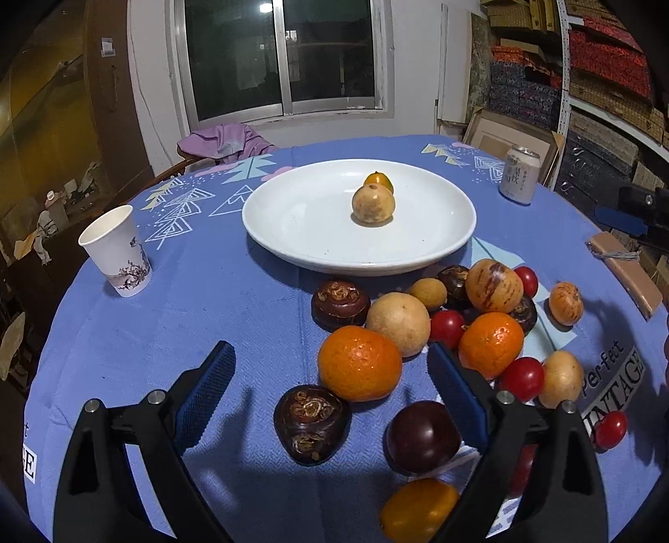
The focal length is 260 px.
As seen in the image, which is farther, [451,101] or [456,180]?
[451,101]

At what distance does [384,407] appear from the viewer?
0.140 m

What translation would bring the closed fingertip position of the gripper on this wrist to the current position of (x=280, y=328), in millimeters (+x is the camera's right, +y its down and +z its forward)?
(-37, 5, 57)

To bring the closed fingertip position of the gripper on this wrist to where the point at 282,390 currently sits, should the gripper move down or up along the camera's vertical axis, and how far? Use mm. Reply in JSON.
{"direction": "down", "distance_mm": 39}

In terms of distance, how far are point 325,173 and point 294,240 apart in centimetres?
15.3

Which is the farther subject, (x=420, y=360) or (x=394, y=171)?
(x=394, y=171)

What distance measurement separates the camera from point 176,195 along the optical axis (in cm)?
41.1

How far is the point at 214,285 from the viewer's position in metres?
0.227

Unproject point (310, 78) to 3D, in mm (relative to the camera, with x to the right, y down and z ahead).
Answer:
(-107, -1079, 1107)

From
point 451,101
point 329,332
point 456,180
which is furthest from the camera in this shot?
point 451,101

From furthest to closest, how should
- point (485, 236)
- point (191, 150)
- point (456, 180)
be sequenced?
point (191, 150), point (456, 180), point (485, 236)

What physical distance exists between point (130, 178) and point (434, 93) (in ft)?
5.538

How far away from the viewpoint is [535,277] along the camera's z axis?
176 mm

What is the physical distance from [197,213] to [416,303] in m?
0.331

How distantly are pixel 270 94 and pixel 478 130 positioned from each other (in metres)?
1.215

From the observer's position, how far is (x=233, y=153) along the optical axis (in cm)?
91.5

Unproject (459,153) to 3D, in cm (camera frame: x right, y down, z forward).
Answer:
(29.9, -28.3, 49.5)

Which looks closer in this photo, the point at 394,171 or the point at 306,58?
the point at 394,171

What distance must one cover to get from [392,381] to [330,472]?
6.3cm

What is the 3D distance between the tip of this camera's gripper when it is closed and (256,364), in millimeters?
67

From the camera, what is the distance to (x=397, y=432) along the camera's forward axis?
106 millimetres

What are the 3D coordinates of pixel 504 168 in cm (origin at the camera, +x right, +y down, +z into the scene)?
(29.1, -17.8, 33.0)

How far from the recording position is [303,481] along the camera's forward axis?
107 millimetres

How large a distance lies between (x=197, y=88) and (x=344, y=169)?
1.323 meters

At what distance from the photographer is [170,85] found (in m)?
0.831

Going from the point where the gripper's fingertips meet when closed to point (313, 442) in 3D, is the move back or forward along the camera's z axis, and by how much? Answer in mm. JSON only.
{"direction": "back", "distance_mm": 22}

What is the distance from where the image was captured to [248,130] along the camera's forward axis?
91.2 centimetres
